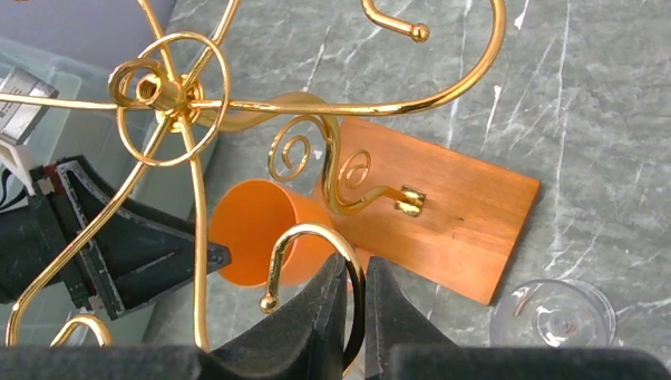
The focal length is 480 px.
Q: Depth reading at the spot at (410, 79), in mm? Number only.
A: 516
Q: what is distance between the spot at (311, 330) and the spot at (126, 10)
Answer in mm. Number only.
A: 734
Q: Is the spot at (451, 371) at less than 20 mm from the camera?
A: nope
Q: In the actual world, the spot at (557, 315) is how far from the spot at (451, 371), in mm? Number only.
A: 414
